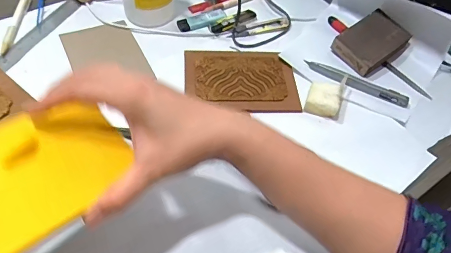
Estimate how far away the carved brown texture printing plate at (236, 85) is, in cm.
53.3
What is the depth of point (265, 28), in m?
0.610
